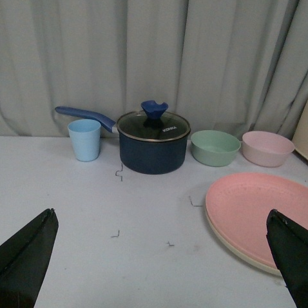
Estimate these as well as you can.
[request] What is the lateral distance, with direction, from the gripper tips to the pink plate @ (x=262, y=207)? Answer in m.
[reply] right by 0.231
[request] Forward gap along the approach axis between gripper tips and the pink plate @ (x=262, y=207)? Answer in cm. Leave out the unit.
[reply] 28.5
